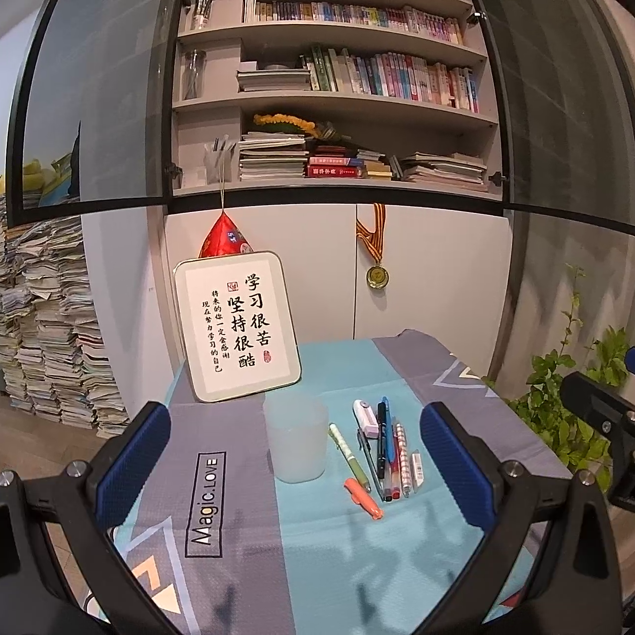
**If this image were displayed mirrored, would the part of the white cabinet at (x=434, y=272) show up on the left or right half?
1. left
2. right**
1.

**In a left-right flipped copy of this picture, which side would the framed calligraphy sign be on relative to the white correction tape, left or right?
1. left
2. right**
2.

